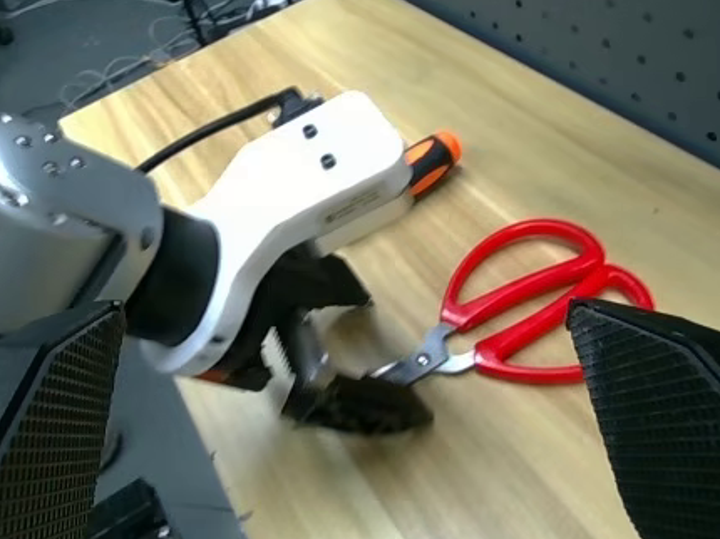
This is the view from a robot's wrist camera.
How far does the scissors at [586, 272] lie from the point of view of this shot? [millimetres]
around 307 millimetres
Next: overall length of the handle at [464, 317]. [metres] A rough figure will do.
around 0.08 metres
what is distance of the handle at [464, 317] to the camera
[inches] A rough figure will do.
around 12 inches
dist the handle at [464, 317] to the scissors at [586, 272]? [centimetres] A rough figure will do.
around 6 centimetres
